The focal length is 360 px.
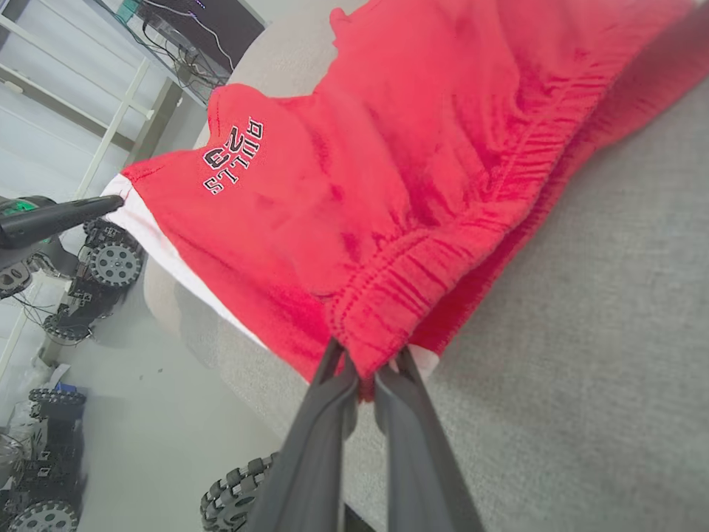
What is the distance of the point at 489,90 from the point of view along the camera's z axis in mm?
166

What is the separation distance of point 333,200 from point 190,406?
1058 mm

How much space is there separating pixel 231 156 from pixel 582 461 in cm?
24.8

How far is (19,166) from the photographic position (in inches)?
75.33

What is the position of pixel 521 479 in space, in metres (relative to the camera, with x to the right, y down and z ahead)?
(0.067, 0.086, 0.137)

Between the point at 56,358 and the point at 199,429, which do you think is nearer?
the point at 199,429

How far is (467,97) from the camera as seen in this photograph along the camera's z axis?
0.171 meters

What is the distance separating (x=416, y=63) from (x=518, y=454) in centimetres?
19.0

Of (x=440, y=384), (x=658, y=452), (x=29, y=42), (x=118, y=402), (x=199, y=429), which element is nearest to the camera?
(x=658, y=452)

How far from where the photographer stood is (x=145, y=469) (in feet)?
3.528

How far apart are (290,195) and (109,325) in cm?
186.6

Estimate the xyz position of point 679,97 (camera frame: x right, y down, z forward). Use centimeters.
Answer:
(13.1, -6.8, 14.4)

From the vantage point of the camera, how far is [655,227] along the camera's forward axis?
134 millimetres

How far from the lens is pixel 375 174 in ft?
0.580

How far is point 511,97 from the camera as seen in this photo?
0.526ft

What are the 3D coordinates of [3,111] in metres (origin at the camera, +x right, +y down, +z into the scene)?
(-1.745, -0.768, 1.824)

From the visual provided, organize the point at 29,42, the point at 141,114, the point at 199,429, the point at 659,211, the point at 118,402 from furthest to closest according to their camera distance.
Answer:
the point at 141,114 → the point at 29,42 → the point at 118,402 → the point at 199,429 → the point at 659,211

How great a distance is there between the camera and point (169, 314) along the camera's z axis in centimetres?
45.1

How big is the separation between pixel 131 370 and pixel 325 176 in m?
1.509

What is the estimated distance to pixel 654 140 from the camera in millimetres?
144

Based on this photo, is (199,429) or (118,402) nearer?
(199,429)

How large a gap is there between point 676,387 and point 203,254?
0.227 m

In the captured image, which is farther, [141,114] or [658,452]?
[141,114]
